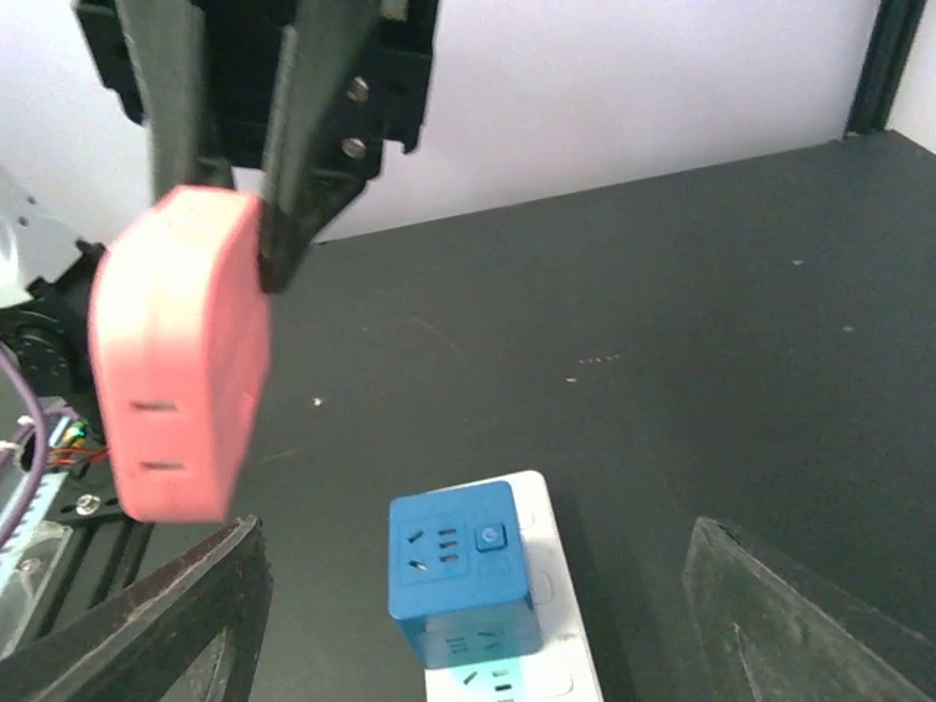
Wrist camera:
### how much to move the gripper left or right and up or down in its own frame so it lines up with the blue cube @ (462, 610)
4 mm left, 124 mm down.

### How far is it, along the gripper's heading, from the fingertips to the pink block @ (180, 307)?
12 mm.

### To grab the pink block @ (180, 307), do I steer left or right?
Left.

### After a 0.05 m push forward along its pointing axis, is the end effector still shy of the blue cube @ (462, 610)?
Yes.

